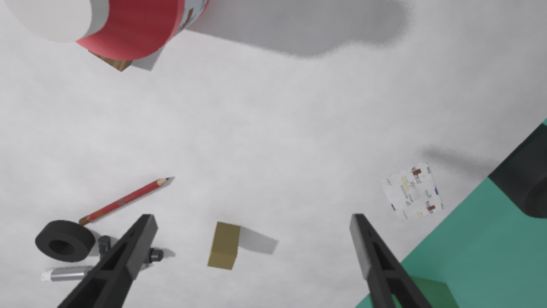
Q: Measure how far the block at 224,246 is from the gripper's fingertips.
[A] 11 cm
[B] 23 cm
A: B
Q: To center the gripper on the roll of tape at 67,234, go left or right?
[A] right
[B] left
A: B
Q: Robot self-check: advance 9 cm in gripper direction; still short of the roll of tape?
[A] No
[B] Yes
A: B
